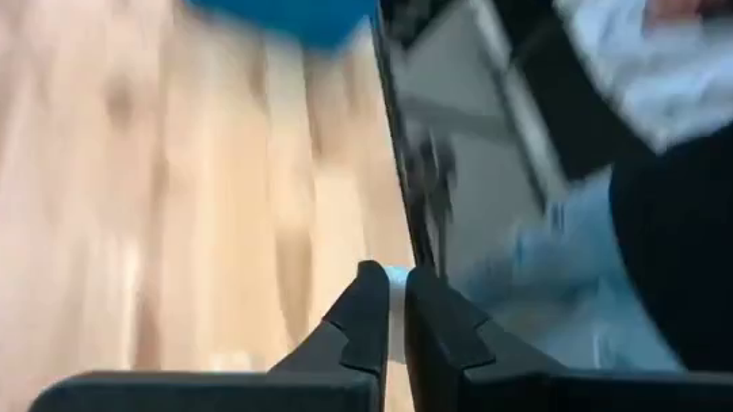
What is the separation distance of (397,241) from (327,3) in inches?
9.34

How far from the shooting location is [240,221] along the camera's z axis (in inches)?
13.04

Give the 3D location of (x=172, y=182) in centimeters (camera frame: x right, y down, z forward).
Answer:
(-14.2, -1.7, 31.7)

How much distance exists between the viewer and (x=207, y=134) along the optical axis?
0.35 meters

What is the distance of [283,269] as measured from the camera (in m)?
0.33

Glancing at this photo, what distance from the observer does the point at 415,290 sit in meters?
0.09

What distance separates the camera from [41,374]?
227mm

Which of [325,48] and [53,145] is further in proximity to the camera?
[325,48]

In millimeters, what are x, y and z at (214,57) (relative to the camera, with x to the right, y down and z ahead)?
(-138, -134, 394)

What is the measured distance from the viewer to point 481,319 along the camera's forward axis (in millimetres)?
75

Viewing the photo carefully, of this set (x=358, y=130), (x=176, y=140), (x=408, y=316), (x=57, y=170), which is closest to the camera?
(x=408, y=316)

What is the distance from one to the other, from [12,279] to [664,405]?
11.98 inches

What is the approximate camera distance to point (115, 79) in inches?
13.09

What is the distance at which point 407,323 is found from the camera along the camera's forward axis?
3.34 inches

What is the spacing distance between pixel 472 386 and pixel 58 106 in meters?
0.35

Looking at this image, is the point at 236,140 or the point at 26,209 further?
the point at 236,140

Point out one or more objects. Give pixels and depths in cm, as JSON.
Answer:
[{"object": "small white trinket", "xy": [396, 289], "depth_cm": 9.1}]

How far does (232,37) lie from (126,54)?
0.10m
